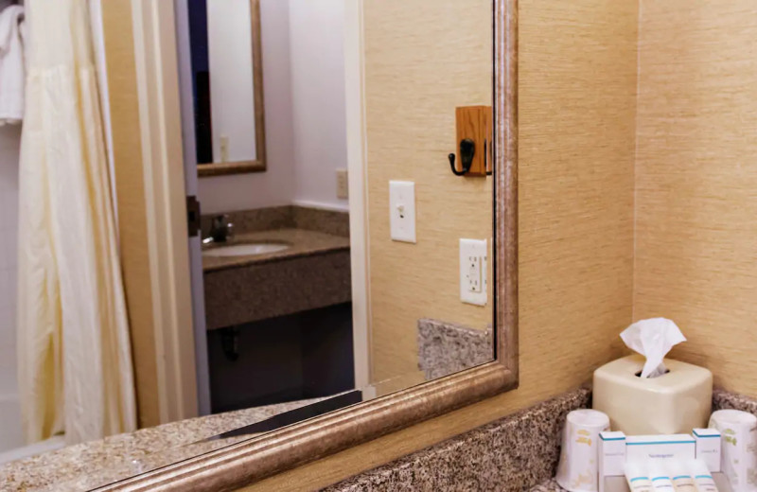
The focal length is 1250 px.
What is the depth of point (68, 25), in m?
1.124
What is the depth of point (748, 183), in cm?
145.6
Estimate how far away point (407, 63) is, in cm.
137.4
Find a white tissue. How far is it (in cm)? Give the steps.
Position in the image: (653, 342)
Opposite edges: (649, 377), (655, 318)
Apparent span = √((655 − 649)² + (377 − 318)²) = 59 px
True span ≈ 7.1 cm
Distance from the camera = focal length × true span / apparent span = 1250 × 7.1 / 59 = 150.4 cm
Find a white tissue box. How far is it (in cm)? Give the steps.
Position in the image: (653, 396)
Opposite edges: (593, 392), (712, 401)
Apparent span = √((712 − 593)² + (401 − 392)²) = 119 px
True span ≈ 13.9 cm
Distance from the camera = focal length × true span / apparent span = 1250 × 13.9 / 119 = 146.0 cm
